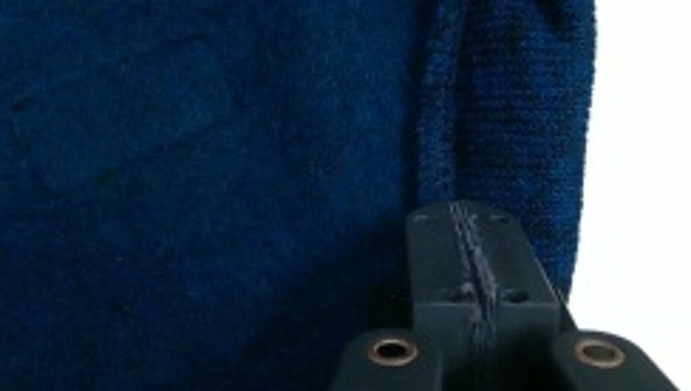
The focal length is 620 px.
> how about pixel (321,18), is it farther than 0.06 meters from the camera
yes
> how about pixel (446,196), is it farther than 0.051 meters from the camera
yes
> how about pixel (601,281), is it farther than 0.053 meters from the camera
yes
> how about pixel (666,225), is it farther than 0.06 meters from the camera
yes
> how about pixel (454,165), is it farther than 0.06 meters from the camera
yes
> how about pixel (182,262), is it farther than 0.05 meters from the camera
yes
